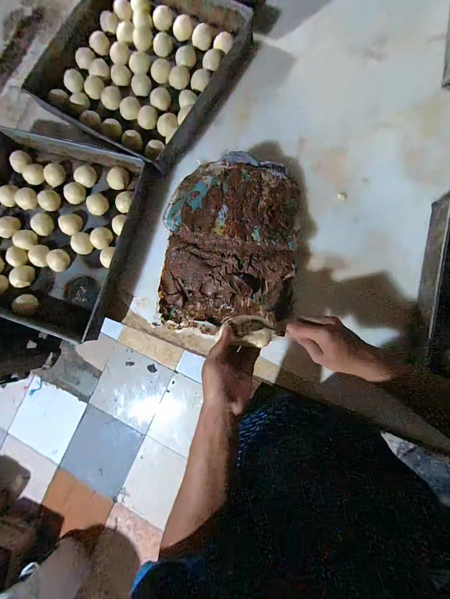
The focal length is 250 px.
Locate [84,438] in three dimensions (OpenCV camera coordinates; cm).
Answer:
(-91.8, 91.2, 164.8)

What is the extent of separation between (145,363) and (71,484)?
94.6 centimetres

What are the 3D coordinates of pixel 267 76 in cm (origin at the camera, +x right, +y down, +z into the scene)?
(10.2, -53.4, 60.3)

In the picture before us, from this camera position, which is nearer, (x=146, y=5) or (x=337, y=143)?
(x=337, y=143)

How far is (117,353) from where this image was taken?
1.629 m

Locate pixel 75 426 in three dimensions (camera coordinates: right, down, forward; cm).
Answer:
(-99.5, 84.5, 167.7)

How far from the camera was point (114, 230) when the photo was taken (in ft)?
1.922

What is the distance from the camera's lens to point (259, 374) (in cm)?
53.5

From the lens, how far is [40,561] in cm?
144.9

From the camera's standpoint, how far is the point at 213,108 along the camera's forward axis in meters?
0.587

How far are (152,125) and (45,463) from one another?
2.122m

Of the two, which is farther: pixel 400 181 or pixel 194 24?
pixel 194 24

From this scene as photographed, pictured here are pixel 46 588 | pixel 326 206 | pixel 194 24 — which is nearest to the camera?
pixel 326 206

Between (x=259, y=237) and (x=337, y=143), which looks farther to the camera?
(x=337, y=143)

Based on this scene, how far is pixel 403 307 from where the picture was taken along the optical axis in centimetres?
48.6

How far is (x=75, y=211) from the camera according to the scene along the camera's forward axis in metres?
0.607

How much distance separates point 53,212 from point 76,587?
211.9 centimetres

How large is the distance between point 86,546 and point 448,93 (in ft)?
8.457

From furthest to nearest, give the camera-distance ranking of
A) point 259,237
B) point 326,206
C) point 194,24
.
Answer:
1. point 194,24
2. point 326,206
3. point 259,237

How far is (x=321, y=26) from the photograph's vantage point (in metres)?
0.605

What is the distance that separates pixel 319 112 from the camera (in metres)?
0.581

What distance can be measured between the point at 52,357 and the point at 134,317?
1.495 metres

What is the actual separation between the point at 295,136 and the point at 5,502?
2.428 meters
